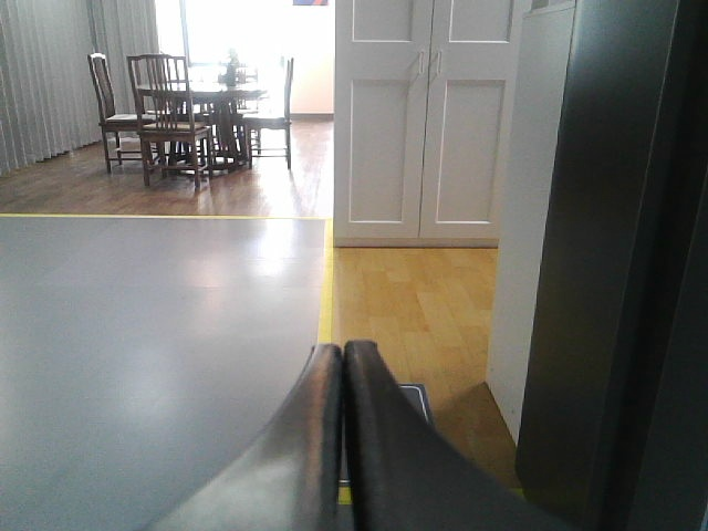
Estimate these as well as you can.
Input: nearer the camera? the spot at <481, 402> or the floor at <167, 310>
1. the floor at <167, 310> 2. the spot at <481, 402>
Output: 2
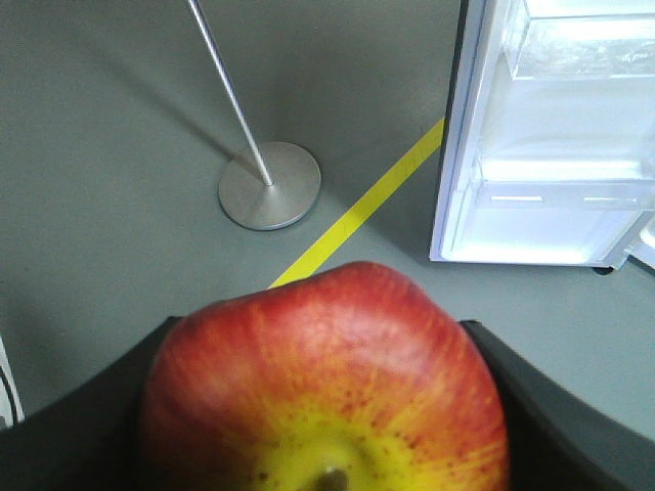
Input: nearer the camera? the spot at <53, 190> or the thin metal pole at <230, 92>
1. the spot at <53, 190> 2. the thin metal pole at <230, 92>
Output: 2
